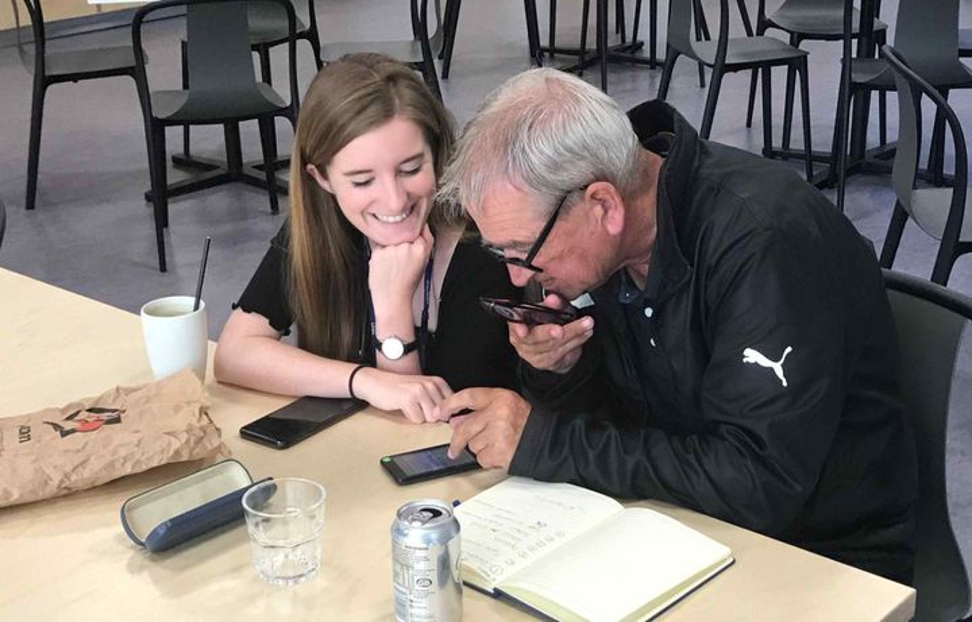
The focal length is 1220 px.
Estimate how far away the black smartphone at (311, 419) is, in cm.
157.2
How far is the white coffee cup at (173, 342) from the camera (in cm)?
163.7
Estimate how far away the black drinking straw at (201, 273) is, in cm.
162.8
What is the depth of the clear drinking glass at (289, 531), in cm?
125.7
